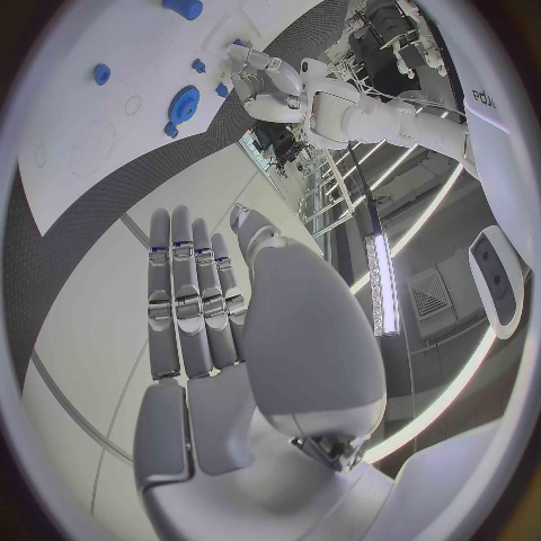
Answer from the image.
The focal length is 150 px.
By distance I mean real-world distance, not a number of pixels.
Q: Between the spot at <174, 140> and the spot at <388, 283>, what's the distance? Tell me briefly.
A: Best guess: 811 millimetres.
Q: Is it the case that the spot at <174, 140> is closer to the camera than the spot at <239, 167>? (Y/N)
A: Y
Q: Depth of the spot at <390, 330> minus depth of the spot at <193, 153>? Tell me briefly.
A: 63 millimetres farther.
